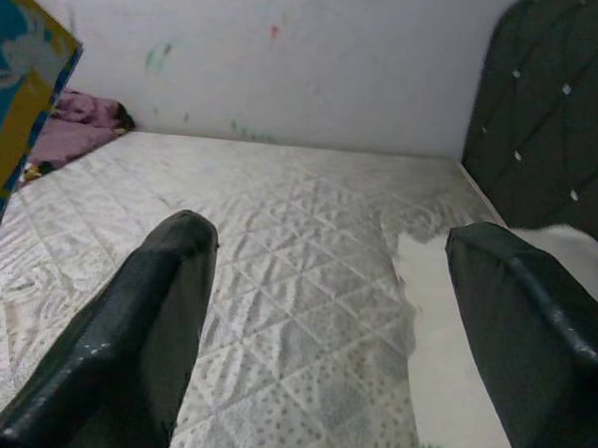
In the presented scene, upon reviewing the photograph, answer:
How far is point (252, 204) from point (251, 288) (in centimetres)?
36.5

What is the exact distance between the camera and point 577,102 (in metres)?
0.805

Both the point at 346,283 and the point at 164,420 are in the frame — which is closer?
the point at 164,420

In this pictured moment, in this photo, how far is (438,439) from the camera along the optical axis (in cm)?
43.8

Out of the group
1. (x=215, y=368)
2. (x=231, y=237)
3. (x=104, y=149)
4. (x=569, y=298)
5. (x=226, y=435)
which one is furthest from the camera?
(x=104, y=149)

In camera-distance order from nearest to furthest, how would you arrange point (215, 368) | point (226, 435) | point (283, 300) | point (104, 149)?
point (226, 435) < point (215, 368) < point (283, 300) < point (104, 149)

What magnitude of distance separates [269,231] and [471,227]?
0.880 m

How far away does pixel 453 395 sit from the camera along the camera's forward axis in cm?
46.2

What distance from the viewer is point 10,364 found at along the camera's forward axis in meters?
0.599

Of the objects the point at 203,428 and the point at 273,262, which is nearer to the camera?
the point at 203,428

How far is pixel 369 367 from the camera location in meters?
0.636

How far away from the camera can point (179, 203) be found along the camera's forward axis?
42.48 inches

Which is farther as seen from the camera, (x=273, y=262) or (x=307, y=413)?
(x=273, y=262)

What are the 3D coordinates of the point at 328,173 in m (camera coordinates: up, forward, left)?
(0.167, 1.328, -0.097)

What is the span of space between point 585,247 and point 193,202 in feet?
2.856

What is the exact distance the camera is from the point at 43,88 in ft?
0.839

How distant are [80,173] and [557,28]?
131.9cm

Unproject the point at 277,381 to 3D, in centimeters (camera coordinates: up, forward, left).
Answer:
(-23.0, 60.0, 3.2)

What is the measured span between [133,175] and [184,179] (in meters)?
0.159

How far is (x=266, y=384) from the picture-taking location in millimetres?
593

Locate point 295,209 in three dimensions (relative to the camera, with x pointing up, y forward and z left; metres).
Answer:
(0.041, 1.089, 0.011)

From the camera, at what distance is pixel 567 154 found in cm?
82.5
